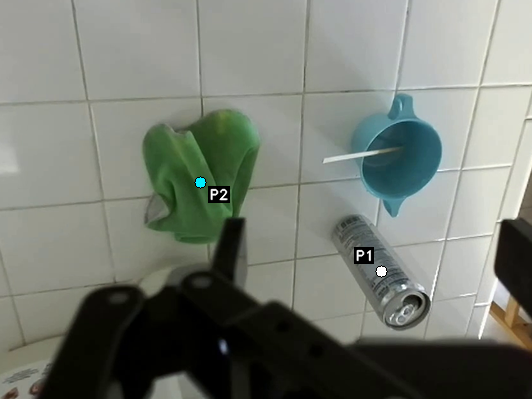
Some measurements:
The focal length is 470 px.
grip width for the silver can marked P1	0.053 meters
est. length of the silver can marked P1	0.156 meters
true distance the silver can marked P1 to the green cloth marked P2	0.215 meters
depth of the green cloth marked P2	0.493 meters
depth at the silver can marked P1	0.505 meters
